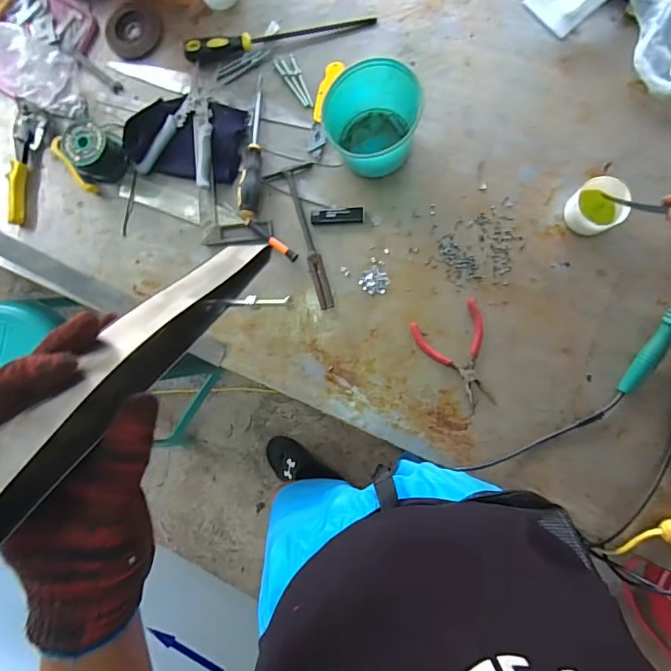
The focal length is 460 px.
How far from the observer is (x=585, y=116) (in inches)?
25.77

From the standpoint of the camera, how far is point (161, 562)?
1.446m

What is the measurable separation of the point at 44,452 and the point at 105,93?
75.6 cm

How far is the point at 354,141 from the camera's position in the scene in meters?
0.694

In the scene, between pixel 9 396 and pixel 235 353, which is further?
pixel 235 353

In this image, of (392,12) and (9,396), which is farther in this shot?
(392,12)

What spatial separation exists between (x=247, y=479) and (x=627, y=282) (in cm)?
118.4

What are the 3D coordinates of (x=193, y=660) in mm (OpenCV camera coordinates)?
(-368, 838, 1200)

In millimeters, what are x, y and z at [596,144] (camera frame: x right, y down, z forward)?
(370, -271, 654)

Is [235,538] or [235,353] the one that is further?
[235,538]

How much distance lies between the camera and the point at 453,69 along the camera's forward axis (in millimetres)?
685

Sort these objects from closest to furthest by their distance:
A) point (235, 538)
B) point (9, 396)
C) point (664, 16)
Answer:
point (9, 396)
point (664, 16)
point (235, 538)

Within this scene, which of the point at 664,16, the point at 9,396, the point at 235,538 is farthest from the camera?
the point at 235,538

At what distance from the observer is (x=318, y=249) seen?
695 millimetres

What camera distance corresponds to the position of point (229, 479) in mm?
1474

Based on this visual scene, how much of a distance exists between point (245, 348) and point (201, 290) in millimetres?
418

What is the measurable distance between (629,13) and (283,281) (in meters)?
0.622

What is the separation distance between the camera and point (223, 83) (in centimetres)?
72.0

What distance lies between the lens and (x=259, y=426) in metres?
1.470

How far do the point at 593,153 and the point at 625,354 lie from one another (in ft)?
0.943

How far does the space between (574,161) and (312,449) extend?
1074mm

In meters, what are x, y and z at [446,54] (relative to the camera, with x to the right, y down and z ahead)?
(0.166, -0.421, 0.687)

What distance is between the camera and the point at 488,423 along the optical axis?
653 millimetres
